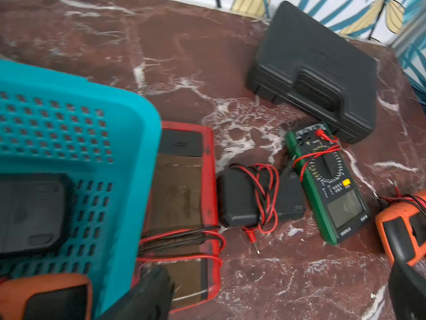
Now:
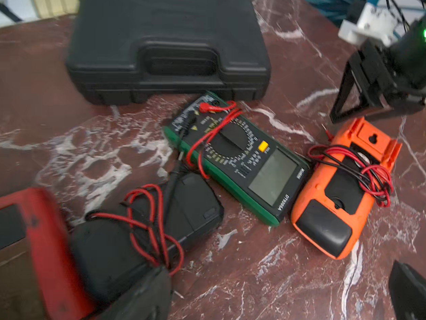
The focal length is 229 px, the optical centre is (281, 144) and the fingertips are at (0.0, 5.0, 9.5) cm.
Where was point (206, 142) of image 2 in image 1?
[312, 157]
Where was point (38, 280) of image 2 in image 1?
[201, 188]
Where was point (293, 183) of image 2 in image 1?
[356, 221]
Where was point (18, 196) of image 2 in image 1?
[203, 129]
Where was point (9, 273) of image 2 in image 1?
[189, 174]
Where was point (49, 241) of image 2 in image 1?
[210, 167]
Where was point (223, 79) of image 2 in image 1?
[338, 119]
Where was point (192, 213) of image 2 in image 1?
[287, 200]
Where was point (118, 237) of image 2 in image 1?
[247, 189]
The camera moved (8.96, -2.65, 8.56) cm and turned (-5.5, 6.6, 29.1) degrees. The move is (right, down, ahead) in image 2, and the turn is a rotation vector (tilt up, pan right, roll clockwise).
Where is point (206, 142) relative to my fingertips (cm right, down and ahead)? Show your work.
Match in image 1: (312, 157)
Lens distortion: small
Without the rotation = (312, 157) rotated by (5.5, -6.6, -29.1) degrees = (283, 126)
Parallax in x = 283 − 206 = 77 px
Pixels from centre = 283 − 281 = 2 px
Depth = (focal length × move right − pixels from centre × move ahead) ÷ parallax = (229 × 8.96 − 2 × 8.56) ÷ 77 = (2051.84 − 17.12) ÷ 77 = 2034.72 ÷ 77 = 26.4 cm
Right of the camera = (x − centre x) × depth ÷ focal length = (206 − 281) × 26.4 ÷ 229 = -8.6 cm
Down from the camera = (y − centre y) × depth ÷ focal length = (142 − 144) × 26.4 ÷ 229 = -0.2 cm
Offset = (right, down, depth) − fingertips = (-8.6, -0.2, 26.4) − (0.0, 5.0, 9.5) = (-8.6, -5.2, 16.9) cm
Between the fingers? no
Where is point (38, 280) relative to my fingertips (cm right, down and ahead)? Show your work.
Match in image 1: (201, 188)
Lens distortion: small
Without the rotation = (201, 188) rotated by (5.5, -6.6, -29.1) degrees = (201, 208)
Parallax in x = 201 − 38 = 163 px
Pixels from centre = 201 − 281 = -80 px
Depth = (focal length × move right − pixels from centre × move ahead) ÷ parallax = (229 × 8.96 − (-80) × 8.56) ÷ 163 = (2051.84 − (-684.8)) ÷ 163 = 2736.64 ÷ 163 = 16.8 cm
Right of the camera ≈ -17.9 cm
Down from the camera ≈ 9.4 cm
Offset = (right, down, depth) − fingertips = (-17.9, 9.4, 16.8) − (0.0, 5.0, 9.5) = (-17.9, 4.4, 7.3) cm
Between the fingers? no
